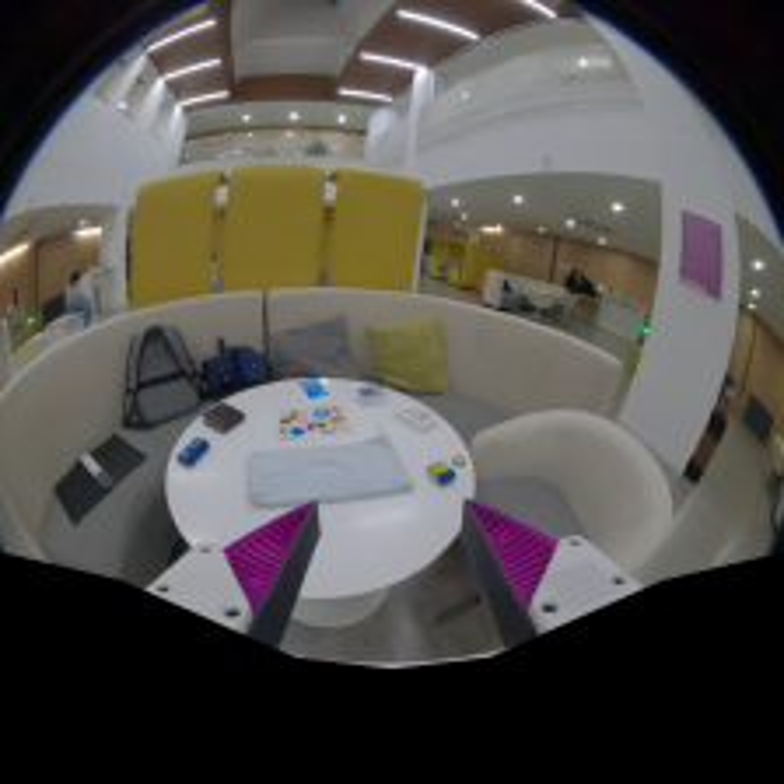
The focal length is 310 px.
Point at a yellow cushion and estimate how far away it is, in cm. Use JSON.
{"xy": [411, 355], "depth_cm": 163.1}
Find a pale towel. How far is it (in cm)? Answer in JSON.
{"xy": [337, 463], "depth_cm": 71.6}
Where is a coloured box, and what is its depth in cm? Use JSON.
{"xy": [313, 386], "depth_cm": 106.9}
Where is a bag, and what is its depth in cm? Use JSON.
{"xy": [162, 372], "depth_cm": 114.3}
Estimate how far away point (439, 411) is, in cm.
152.0
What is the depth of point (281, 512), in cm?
57.2
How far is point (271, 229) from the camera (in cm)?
142.3
